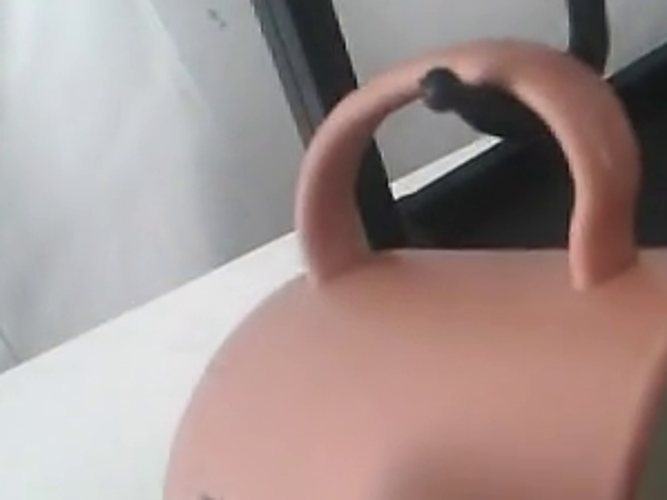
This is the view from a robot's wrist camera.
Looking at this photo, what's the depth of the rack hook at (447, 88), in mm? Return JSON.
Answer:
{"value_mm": 129}
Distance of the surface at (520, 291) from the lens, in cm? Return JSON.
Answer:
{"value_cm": 14.3}
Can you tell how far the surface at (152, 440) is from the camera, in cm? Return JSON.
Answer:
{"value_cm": 53.8}
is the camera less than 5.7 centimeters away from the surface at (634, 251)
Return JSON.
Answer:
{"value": false}
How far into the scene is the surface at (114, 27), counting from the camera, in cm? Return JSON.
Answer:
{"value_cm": 62.7}
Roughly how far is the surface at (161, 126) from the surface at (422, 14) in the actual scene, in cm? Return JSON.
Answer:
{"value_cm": 17.2}
